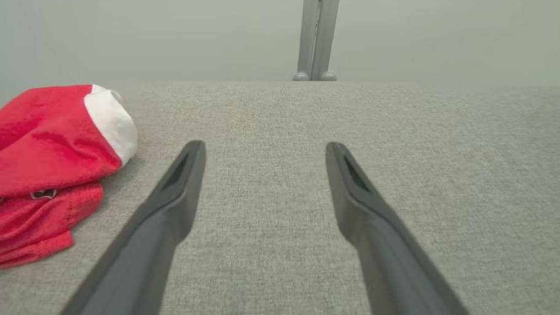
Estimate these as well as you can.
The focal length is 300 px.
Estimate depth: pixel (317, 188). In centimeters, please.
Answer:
22.5 centimeters
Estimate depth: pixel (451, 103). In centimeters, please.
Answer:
35.0 centimeters
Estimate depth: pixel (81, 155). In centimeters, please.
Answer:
19.5 centimeters
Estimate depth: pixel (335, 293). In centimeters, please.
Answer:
16.9 centimeters
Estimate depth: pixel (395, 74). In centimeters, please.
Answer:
74.2 centimeters
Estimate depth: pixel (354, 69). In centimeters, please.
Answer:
72.1 centimeters
